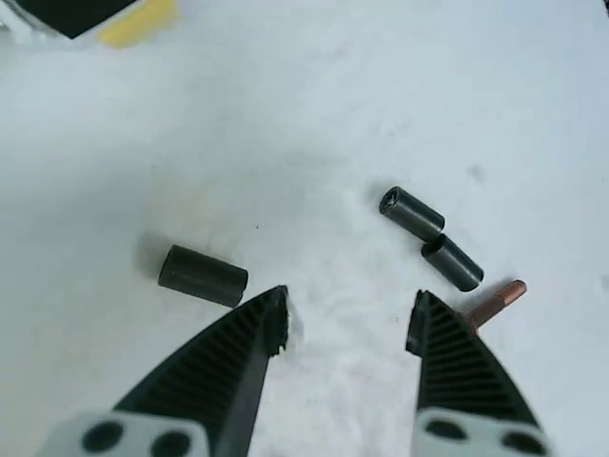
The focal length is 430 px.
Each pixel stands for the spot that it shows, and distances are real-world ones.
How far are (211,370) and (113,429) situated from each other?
0.02 m

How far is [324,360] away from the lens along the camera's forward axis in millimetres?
204

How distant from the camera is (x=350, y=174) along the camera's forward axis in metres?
0.23

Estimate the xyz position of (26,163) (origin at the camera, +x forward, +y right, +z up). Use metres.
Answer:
(0.163, -0.109, 0.025)

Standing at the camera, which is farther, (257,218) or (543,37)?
(543,37)

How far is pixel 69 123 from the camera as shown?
0.17 m

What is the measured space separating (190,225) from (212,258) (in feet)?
0.06

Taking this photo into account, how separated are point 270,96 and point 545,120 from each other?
224mm

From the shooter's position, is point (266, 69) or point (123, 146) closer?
point (123, 146)

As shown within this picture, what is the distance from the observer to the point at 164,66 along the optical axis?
196 mm

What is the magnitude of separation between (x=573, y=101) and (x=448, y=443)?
363 mm

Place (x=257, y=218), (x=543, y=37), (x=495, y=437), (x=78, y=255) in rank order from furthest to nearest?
(x=543, y=37)
(x=257, y=218)
(x=78, y=255)
(x=495, y=437)

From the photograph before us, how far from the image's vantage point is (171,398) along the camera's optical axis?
0.277 feet

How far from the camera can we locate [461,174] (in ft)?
0.89

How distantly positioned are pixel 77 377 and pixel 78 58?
127 mm

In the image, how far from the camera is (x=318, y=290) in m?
0.21

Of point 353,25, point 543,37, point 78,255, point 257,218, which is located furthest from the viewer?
point 543,37

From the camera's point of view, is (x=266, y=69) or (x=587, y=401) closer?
(x=266, y=69)

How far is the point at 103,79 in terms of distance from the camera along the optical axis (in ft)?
0.60

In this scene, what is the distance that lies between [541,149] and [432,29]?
0.12 meters

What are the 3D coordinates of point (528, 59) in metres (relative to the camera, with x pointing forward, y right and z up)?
(0.331, 0.165, 0.130)

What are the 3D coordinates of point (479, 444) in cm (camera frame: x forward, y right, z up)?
(7.3, 2.8, -3.6)

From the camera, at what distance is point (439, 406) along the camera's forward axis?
0.08m
